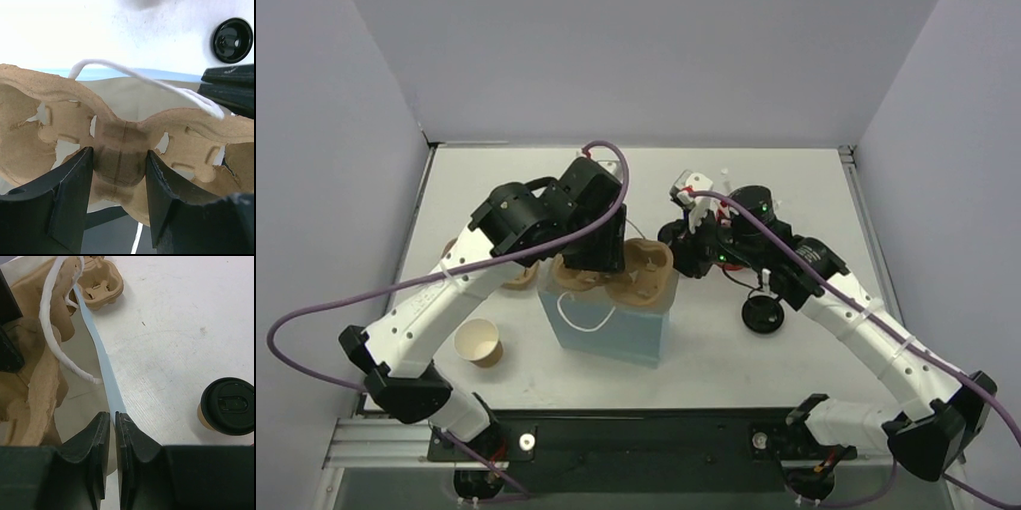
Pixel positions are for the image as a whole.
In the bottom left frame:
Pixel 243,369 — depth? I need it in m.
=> 0.430
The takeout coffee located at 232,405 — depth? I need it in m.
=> 0.309
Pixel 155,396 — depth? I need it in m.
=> 0.424
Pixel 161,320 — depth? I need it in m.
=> 0.474
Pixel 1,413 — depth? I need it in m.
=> 0.147
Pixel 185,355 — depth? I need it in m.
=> 0.446
